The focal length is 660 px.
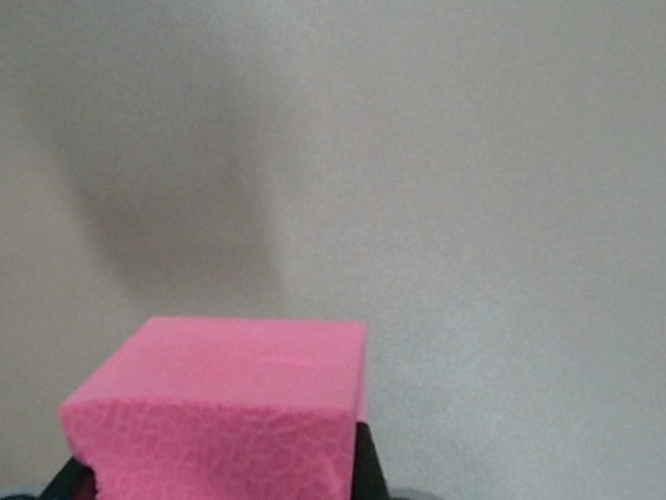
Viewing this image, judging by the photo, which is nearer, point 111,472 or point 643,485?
point 111,472

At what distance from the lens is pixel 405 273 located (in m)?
0.280

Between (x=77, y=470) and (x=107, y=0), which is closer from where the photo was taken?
(x=77, y=470)

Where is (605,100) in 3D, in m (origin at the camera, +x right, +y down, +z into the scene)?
(0.109, -0.060, 0.272)

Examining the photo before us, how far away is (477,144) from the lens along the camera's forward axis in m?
0.272

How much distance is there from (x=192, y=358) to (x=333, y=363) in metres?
0.031

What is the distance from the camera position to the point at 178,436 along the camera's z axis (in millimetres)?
126

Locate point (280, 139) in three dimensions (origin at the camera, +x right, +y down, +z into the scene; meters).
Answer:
(-0.022, -0.045, 0.266)

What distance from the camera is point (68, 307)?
0.273 metres

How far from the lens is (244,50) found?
25.9 centimetres

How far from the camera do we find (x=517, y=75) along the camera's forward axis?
0.879ft

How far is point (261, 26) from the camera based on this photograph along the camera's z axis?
0.846 ft

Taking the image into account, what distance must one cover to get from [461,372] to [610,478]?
0.272ft

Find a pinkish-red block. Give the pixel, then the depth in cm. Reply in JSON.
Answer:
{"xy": [219, 441], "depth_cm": 12.6}

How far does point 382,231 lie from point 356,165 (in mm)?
29

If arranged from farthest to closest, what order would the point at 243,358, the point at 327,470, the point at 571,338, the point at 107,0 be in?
the point at 571,338, the point at 107,0, the point at 243,358, the point at 327,470

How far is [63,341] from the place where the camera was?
0.276 meters

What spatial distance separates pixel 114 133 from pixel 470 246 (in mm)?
154
